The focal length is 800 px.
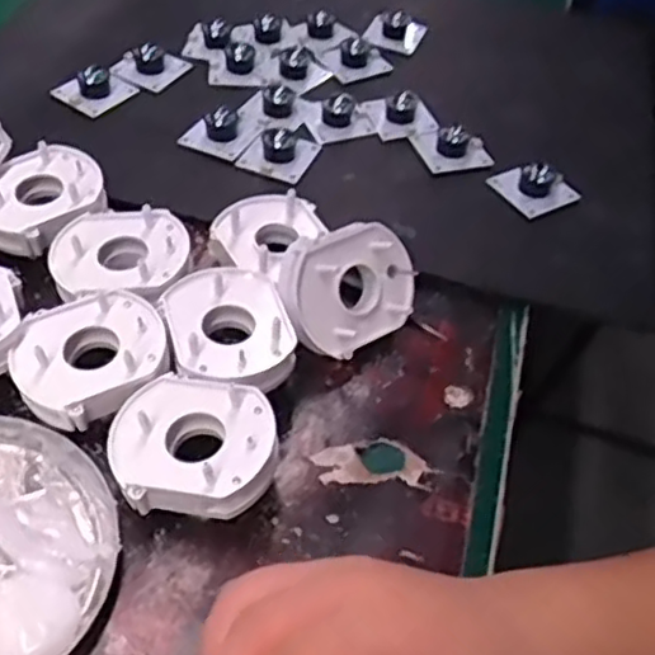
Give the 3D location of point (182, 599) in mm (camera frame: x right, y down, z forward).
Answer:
(-60, 113, 329)

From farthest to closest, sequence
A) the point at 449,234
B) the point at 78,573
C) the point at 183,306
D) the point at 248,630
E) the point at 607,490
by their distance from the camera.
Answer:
the point at 607,490 > the point at 449,234 > the point at 183,306 > the point at 78,573 > the point at 248,630

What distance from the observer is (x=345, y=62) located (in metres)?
0.59

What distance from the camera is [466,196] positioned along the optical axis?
1.671ft

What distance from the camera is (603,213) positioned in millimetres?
510

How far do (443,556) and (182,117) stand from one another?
1.107 ft

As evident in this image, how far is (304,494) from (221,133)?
25.9 centimetres

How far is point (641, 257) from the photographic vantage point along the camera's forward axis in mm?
501

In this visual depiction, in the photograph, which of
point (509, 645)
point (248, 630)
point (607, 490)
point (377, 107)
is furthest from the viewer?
point (607, 490)

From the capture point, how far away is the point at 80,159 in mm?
449

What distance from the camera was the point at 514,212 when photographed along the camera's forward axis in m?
0.50

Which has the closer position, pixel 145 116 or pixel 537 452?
pixel 145 116

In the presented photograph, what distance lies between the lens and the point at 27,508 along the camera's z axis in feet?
1.12

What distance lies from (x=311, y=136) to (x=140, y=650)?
0.34m

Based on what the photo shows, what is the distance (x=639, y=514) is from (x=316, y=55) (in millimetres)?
813

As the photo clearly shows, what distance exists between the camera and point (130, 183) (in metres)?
0.52

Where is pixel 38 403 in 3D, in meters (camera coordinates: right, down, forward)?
(-0.129, 0.034, 0.352)

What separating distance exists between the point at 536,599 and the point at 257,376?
15.6 centimetres

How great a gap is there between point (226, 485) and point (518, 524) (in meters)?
0.88

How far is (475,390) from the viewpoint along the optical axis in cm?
41.4

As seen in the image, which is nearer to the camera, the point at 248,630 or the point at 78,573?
the point at 248,630

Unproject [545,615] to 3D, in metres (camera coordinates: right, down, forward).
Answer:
(0.079, 0.105, 0.293)

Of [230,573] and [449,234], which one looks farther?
[449,234]
